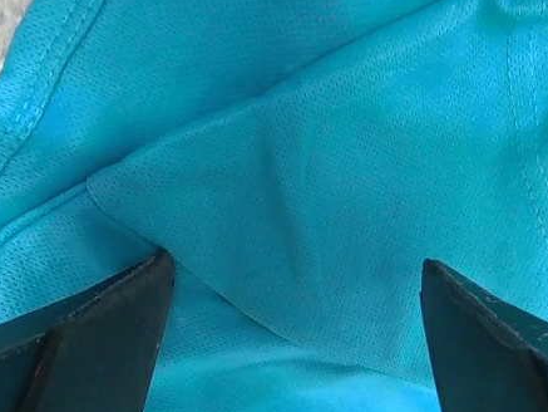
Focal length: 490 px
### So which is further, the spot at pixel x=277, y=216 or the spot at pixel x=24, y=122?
The spot at pixel x=277, y=216.

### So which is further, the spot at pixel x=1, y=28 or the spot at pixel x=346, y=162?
The spot at pixel x=346, y=162.

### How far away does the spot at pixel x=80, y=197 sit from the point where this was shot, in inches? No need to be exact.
Approx. 5 inches.

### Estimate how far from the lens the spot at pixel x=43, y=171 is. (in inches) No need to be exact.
Approx. 5 inches.

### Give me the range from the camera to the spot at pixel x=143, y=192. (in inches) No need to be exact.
Approx. 5 inches.

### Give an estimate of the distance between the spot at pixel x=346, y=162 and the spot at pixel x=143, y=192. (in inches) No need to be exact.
Approx. 2 inches.

